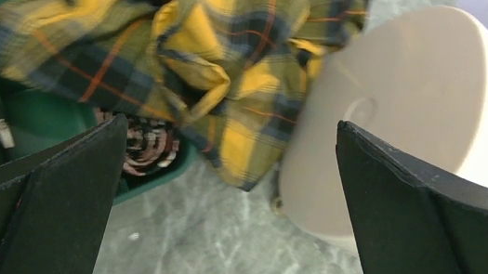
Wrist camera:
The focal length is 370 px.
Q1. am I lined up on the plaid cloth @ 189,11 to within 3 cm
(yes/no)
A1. no

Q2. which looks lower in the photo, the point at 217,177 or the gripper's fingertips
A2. the point at 217,177

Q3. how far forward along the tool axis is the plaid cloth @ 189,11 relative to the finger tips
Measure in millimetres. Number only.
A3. 131

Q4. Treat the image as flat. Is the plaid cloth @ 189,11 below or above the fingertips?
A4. above

